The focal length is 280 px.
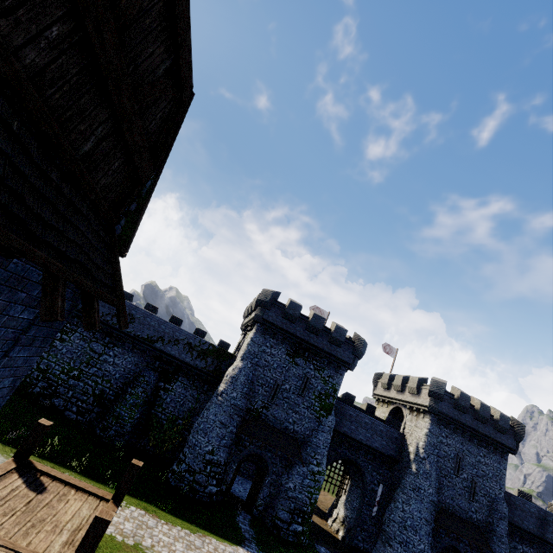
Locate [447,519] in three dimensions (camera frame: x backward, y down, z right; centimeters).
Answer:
(-2484, 2185, 1533)

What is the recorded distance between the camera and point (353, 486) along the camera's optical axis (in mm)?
29078

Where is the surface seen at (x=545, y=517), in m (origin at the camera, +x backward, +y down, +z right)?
(-28.41, 24.72, 27.65)

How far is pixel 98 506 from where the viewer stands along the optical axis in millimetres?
7770

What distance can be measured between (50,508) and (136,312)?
20704 millimetres

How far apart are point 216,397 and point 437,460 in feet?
73.0

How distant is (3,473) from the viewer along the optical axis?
7176 mm

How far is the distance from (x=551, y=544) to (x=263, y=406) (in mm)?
32307

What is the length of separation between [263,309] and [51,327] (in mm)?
21131

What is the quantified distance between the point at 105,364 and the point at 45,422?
1868cm

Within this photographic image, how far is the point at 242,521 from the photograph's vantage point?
20234 mm

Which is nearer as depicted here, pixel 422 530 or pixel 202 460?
pixel 202 460

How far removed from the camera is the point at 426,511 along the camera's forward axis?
24438mm

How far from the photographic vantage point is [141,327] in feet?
84.6

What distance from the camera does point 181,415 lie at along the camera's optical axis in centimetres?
2514

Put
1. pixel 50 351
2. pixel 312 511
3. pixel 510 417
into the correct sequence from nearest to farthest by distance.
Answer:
pixel 312 511 → pixel 50 351 → pixel 510 417

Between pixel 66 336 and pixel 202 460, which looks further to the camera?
pixel 66 336

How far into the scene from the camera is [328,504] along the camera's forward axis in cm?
3581

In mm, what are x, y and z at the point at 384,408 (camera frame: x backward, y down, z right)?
(-34594, 16486, 13459)

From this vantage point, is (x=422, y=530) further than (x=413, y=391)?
No

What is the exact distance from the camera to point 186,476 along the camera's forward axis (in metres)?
20.6

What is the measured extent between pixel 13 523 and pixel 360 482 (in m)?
30.7

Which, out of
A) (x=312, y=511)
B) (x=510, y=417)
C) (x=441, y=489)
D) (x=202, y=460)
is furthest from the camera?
(x=510, y=417)
